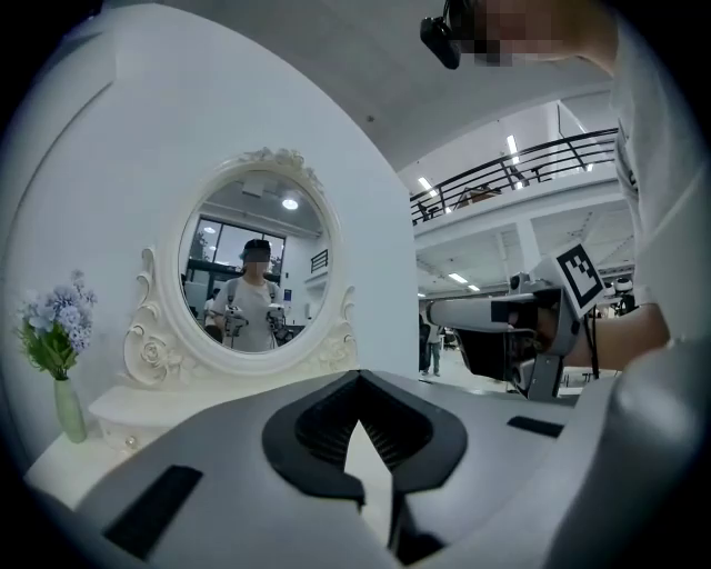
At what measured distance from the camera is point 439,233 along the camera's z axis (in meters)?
2.647

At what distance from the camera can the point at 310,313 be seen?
0.531 m

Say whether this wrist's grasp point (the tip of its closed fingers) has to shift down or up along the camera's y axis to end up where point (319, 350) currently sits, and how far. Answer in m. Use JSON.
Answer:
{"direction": "down", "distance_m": 0.142}

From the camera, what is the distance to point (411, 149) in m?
3.365

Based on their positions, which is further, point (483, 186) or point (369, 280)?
point (483, 186)

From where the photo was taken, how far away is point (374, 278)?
716 mm

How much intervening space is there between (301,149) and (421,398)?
80.1 centimetres

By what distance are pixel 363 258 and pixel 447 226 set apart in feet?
8.377

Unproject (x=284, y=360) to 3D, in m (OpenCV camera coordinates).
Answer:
(-0.187, 0.199, 0.410)

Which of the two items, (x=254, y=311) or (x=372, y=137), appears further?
(x=372, y=137)

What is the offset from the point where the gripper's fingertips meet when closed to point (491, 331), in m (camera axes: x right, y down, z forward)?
(0.118, -0.012, 0.016)

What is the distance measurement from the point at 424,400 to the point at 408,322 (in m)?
0.862

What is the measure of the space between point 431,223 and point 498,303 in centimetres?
309.7

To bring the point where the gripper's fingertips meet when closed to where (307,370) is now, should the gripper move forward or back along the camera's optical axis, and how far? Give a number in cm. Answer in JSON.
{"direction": "forward", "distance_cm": 34.3}

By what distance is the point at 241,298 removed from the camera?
0.417m

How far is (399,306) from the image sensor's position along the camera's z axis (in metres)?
0.830

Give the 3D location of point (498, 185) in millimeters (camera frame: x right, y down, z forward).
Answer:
(2699, -1922, 2273)

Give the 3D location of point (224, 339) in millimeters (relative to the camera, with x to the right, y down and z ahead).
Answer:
(-340, 138, 364)

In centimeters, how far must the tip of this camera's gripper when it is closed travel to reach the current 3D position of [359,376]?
1.4

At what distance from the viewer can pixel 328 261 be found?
0.598m

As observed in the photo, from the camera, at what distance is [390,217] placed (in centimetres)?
91.7

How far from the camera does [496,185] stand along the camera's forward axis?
229.3cm

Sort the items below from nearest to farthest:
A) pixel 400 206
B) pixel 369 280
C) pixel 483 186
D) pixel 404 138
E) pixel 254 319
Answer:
pixel 254 319 < pixel 369 280 < pixel 400 206 < pixel 483 186 < pixel 404 138

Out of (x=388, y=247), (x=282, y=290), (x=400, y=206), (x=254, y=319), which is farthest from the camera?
(x=400, y=206)

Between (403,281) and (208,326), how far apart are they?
2.827 feet

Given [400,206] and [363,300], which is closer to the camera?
[363,300]

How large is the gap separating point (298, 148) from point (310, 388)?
2.540 ft
